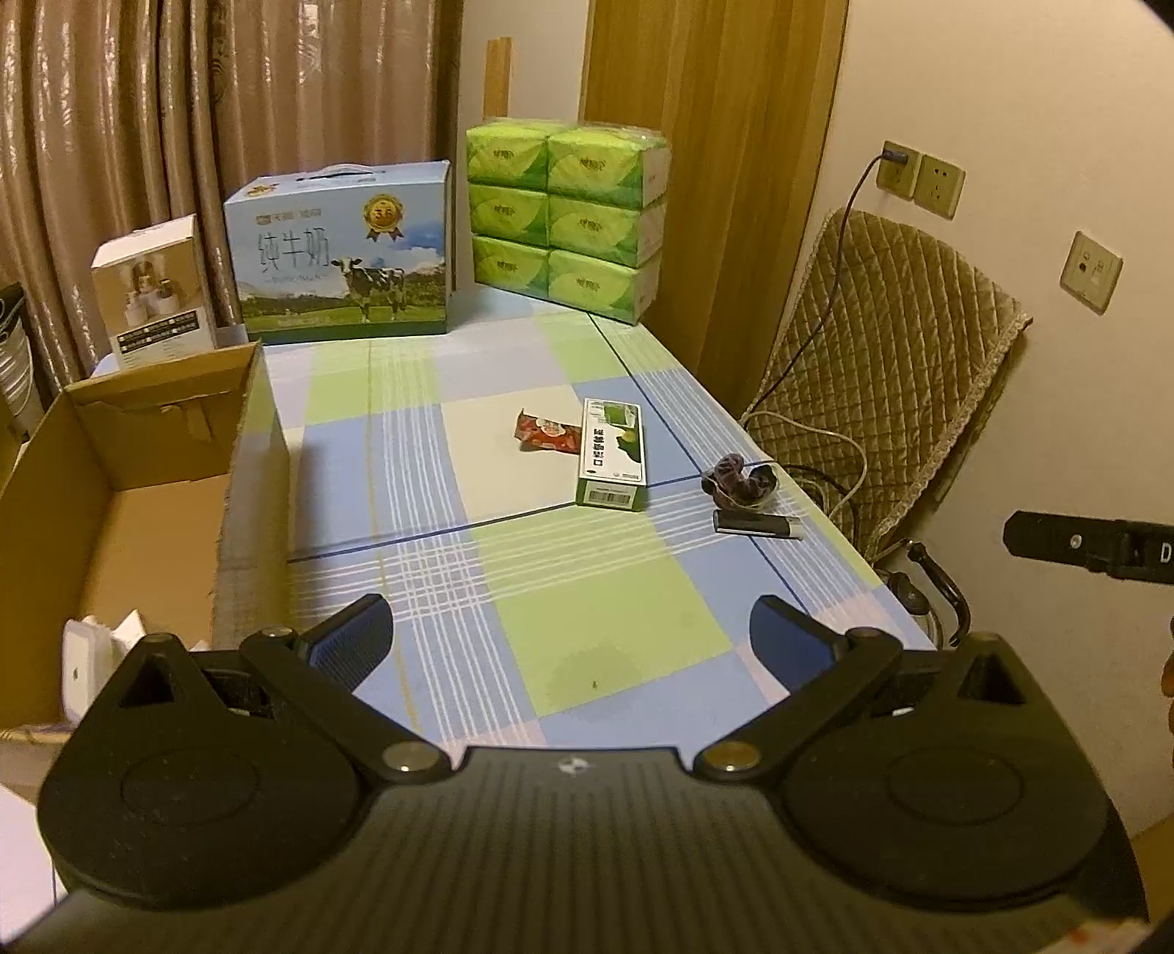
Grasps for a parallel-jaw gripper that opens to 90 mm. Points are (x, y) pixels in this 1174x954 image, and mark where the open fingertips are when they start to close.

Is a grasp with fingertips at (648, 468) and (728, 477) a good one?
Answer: No

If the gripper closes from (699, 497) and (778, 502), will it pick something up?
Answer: Yes

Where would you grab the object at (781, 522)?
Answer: [[706, 502], [774, 500]]

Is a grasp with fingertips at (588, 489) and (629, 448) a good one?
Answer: No

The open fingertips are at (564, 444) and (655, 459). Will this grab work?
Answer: Yes

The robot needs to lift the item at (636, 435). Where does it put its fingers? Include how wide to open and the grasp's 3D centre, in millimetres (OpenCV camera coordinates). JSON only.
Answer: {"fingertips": [[569, 455], [649, 464]], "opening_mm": 75, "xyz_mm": [34, -6, 504]}

